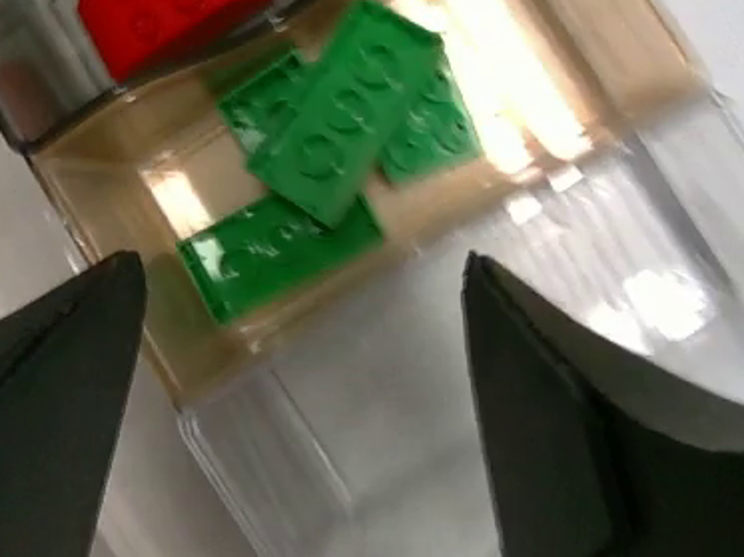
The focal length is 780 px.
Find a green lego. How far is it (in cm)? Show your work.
Position in the image: (266, 248)
Opposite edges: (259, 200), (300, 282)
Span in pixels = sqrt((300 - 259)**2 + (282 - 200)**2) = 92 px
True span ~ 3.0 cm
Depth = focal length * true span / span in pixels = 780 * 3.0 / 92 = 25.4 cm
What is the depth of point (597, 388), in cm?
8.4
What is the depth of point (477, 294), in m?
0.136
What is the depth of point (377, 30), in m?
0.232
